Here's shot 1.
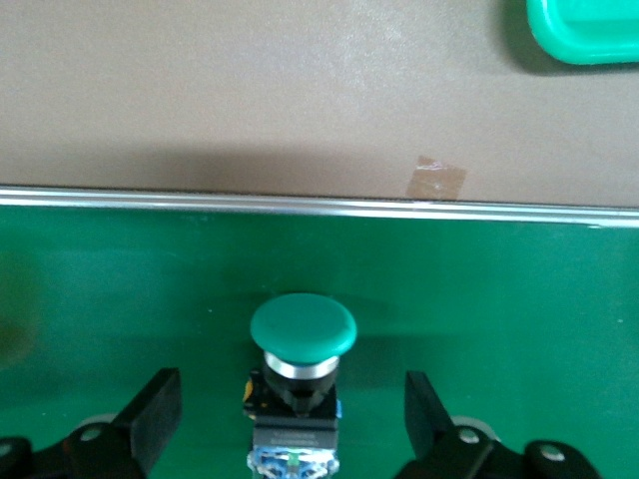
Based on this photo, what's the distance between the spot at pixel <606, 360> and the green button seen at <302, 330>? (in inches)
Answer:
The Euclidean distance from the spot at pixel <606, 360> to the green button seen at <302, 330> measures 6 inches.
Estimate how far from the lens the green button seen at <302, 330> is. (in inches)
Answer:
The camera is separated from the green button seen at <302, 330> by 6 inches.
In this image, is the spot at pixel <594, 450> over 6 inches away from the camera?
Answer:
yes
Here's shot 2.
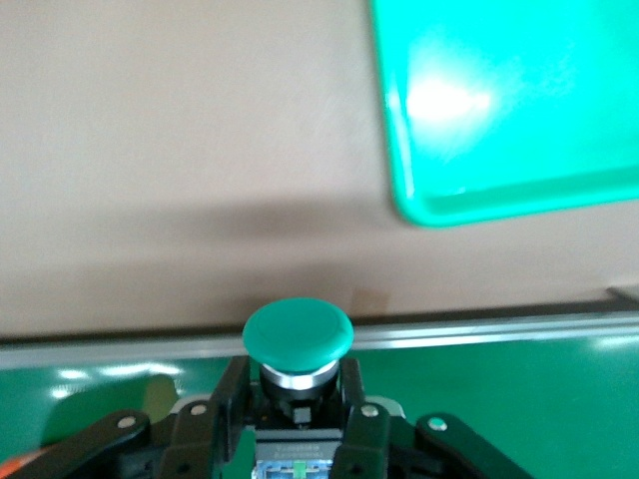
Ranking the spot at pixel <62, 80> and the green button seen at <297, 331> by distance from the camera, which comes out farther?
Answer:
Between the spot at pixel <62, 80> and the green button seen at <297, 331>, the one lying at greater depth is the spot at pixel <62, 80>.
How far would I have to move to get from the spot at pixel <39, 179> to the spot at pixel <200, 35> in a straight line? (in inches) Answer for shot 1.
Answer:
The spot at pixel <39, 179> and the spot at pixel <200, 35> sit about 5 inches from each other.
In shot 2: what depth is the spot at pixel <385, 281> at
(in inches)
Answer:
From where the picture was taken, the spot at pixel <385, 281> is about 12 inches away.
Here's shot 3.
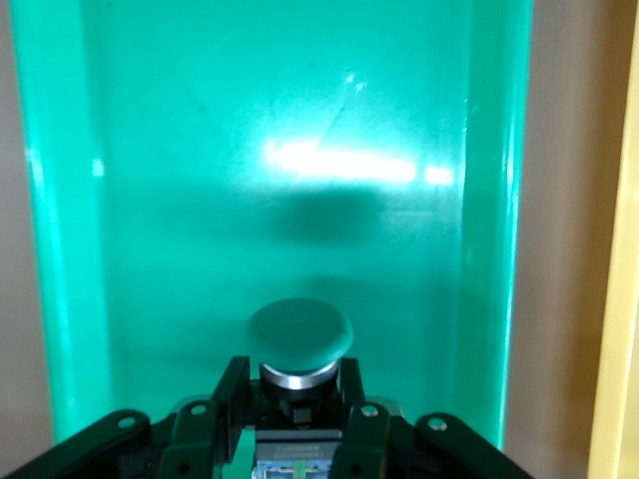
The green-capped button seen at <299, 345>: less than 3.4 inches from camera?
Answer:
no
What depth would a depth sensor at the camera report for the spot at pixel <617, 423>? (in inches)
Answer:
The estimated depth of the spot at pixel <617, 423> from the camera is 8 inches.
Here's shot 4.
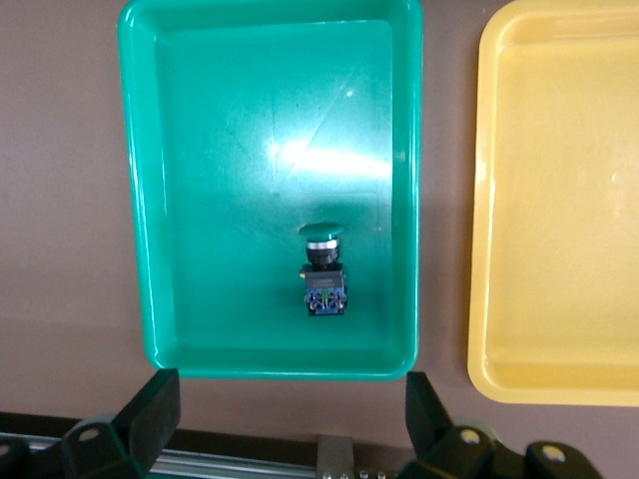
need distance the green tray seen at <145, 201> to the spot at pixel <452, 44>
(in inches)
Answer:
The segment joining the green tray seen at <145, 201> and the spot at pixel <452, 44> has a length of 12 inches.
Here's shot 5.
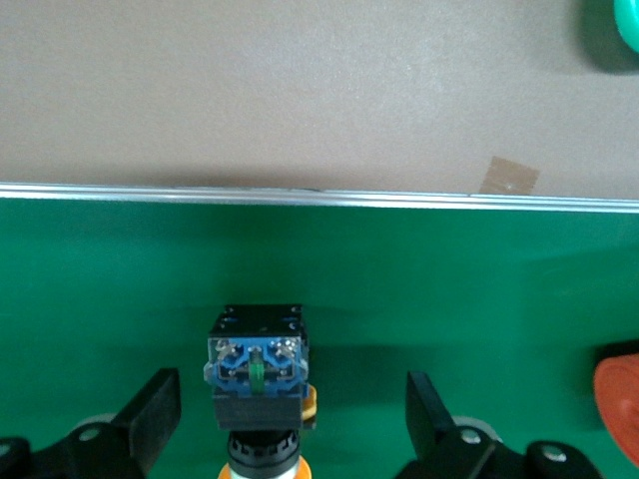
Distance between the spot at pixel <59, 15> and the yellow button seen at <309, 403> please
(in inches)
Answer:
The straight-line distance between the spot at pixel <59, 15> and the yellow button seen at <309, 403> is 8 inches.
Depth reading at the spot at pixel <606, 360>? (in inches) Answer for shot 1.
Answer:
Relative to the camera, the spot at pixel <606, 360> sits at a depth of 7 inches.
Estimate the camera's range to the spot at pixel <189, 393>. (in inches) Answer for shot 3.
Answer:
Looking through the camera, the spot at pixel <189, 393> is about 9 inches away.
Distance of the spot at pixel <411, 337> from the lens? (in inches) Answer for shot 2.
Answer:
The distance from the camera to the spot at pixel <411, 337> comes out to 10 inches.
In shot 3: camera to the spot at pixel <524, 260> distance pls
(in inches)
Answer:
Seen from the camera, the spot at pixel <524, 260> lies at a depth of 8 inches.
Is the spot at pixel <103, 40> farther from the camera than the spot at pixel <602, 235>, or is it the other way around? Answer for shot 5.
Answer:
Of the spot at pixel <103, 40> and the spot at pixel <602, 235>, the more distant from the viewpoint is the spot at pixel <103, 40>.
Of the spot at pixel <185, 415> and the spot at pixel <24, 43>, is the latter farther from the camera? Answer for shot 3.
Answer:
yes
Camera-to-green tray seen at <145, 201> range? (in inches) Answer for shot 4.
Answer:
As far as I can tell, the green tray seen at <145, 201> is 14 inches from the camera.
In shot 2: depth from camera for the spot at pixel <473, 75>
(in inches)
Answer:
Along the camera's viewing axis, the spot at pixel <473, 75> is 11 inches out.
